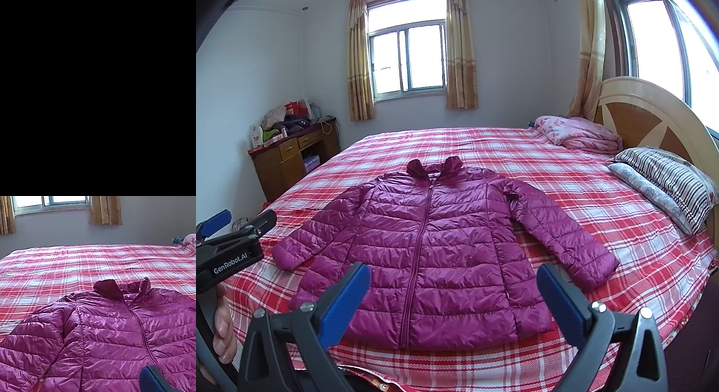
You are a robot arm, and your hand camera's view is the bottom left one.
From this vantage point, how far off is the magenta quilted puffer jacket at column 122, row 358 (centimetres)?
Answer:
39.4 cm
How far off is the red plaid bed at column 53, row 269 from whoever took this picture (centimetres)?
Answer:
100.2 cm
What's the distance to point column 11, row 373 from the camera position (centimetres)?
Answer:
34.7 cm
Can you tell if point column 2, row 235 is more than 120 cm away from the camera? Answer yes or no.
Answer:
yes
